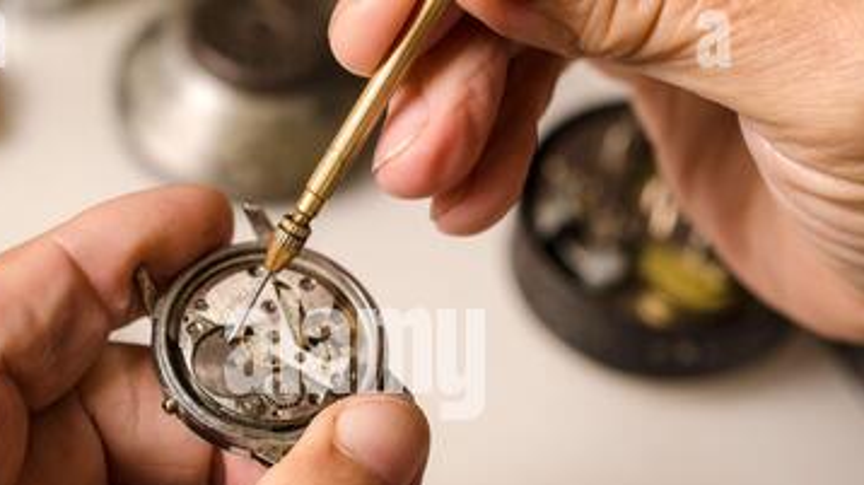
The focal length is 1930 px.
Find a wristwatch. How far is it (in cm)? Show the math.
Location: (271, 351)
Edge pixels: (153, 346), (384, 343)
Apparent span = sqrt((384 - 153)^2 + (346 - 343)^2) = 231 px
True span: about 3.6 cm
Depth = focal length * true span / apparent span = 1930 * 3.6 / 231 = 30.1 cm
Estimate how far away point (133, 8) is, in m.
0.46
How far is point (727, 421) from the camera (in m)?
0.41
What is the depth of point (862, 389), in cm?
41.9
